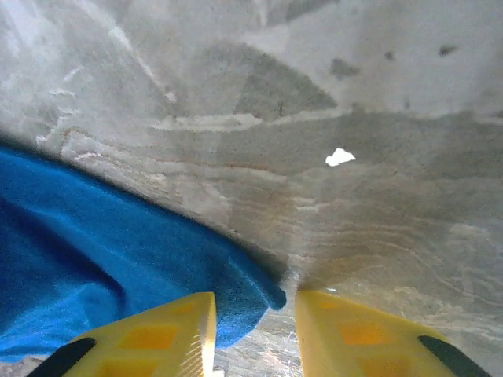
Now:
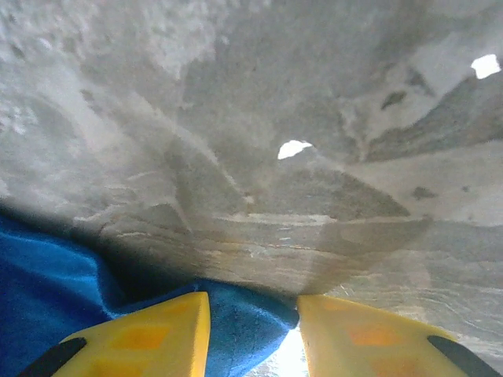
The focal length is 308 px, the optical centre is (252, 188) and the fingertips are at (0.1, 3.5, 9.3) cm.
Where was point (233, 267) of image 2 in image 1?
[180, 197]
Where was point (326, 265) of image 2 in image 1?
[267, 190]
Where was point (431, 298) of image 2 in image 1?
[393, 242]
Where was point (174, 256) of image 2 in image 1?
[126, 184]
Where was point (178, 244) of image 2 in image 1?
[125, 167]
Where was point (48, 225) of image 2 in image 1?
[19, 147]
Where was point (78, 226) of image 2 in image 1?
[42, 148]
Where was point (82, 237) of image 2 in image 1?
[48, 161]
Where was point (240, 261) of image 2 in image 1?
[184, 189]
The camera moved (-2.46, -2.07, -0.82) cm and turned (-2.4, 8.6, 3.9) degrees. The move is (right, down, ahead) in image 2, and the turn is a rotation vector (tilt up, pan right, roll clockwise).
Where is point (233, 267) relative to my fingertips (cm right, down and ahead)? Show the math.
In image 1: (180, 197)
Lens distortion: small
Corrected for the turn = (180, 197) rotated by (2.4, -8.6, -3.9) degrees = (130, 191)
Disparity in x = 130 − 233 = -103 px
Pixels from centre = 130 − 252 = -122 px
Depth = (focal length × move right − pixels from centre × move ahead) / disparity = (308 × (-2.46) − (-122) × (-0.82)) / (-103) = (-757.68 − 100.04) / (-103) = -857.72 / (-103) = 8.3 cm
Right of the camera = (x − centre x) × depth / focal length = (233 − 252) × 8.3 / 308 = -0.5 cm
Down from the camera = (y − centre y) × depth / focal length = (267 − 188) × 8.3 / 308 = 2.1 cm
Offset = (right, down, depth) − fingertips = (-0.5, 2.1, 8.3) − (0.1, 3.5, 9.3) = (-0.6, -1.4, -1.0) cm
Between the fingers? maybe
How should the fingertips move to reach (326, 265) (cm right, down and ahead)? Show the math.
In image 1: (267, 190)
Lens distortion: small
Corrected for the turn = (267, 190) rotated by (2.4, -8.6, -3.9) degrees = (220, 178)
Disparity in x = 220 − 326 = -106 px
Pixels from centre = 220 − 252 = -32 px
Depth = (focal length × move right − pixels from centre × move ahead) / disparity = (308 × (-2.46) − (-32) × (-0.82)) / (-106) = (-757.68 − 26.24) / (-106) = -783.92 / (-106) = 7.4 cm
Right of the camera = (x − centre x) × depth / focal length = (326 − 252) × 7.4 / 308 = 1.8 cm
Down from the camera = (y − centre y) × depth / focal length = (265 − 188) × 7.4 / 308 = 1.9 cm
Offset = (right, down, depth) − fingertips = (1.8, 1.9, 7.4) − (0.1, 3.5, 9.3) = (1.7, -1.6, -1.9) cm
Between the fingers? no
